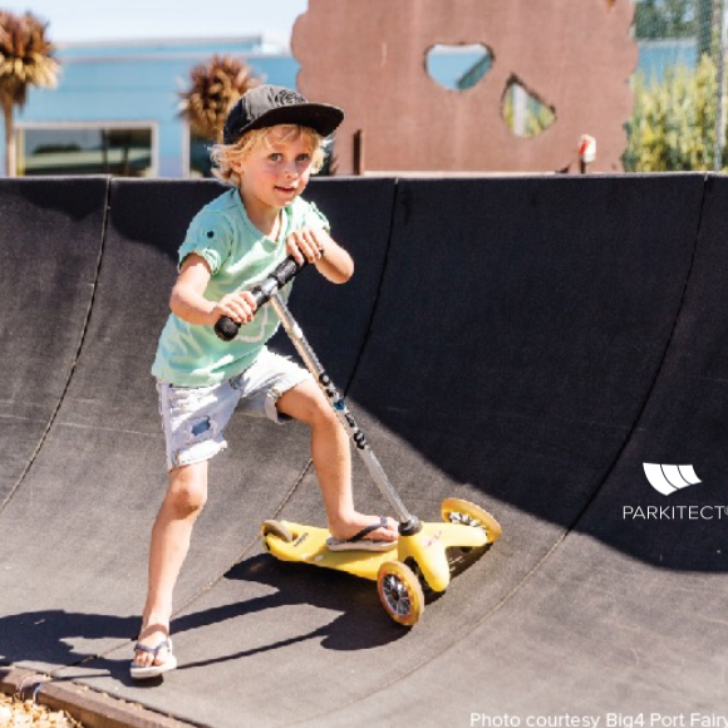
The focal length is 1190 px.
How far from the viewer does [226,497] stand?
17.6ft

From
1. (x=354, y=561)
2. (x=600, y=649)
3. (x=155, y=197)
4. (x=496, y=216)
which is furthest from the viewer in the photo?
(x=155, y=197)

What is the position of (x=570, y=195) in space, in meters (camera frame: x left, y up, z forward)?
(-0.90, 0.73, 5.18)

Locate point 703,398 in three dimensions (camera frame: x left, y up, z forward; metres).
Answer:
(-1.30, -0.13, 4.56)

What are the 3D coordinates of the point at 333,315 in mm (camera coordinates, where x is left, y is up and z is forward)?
(151, 238, 5886)

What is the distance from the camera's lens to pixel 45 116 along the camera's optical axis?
4719 centimetres

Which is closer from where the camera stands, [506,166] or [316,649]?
[316,649]

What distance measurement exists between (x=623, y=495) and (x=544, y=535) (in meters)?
0.33

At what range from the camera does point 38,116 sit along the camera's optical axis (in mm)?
47443

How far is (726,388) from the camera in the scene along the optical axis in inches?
179

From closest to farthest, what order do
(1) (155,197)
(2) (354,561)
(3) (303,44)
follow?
(2) (354,561)
(1) (155,197)
(3) (303,44)

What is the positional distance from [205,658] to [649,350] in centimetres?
210

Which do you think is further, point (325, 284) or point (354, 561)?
point (325, 284)

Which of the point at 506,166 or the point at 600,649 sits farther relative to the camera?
the point at 506,166

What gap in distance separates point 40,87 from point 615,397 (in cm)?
3880

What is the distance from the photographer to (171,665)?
4018 mm

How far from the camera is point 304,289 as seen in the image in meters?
6.10

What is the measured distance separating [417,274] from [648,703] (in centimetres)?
262

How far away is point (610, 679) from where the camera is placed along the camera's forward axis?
12.1 ft

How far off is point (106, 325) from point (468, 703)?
3504mm

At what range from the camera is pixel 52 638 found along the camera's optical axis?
176 inches

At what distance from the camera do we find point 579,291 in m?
5.07

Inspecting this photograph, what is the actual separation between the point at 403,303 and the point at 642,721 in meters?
2.64
